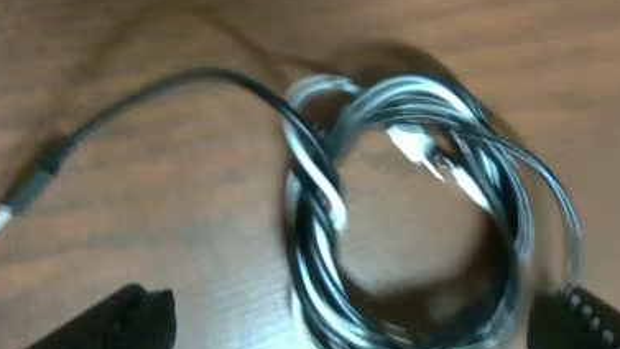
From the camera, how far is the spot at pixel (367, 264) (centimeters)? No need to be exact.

~23 cm

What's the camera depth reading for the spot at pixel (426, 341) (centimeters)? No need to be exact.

~23 cm

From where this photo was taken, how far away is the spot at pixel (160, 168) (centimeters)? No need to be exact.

~21 cm

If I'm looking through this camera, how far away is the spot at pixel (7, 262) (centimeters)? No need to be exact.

~21 cm

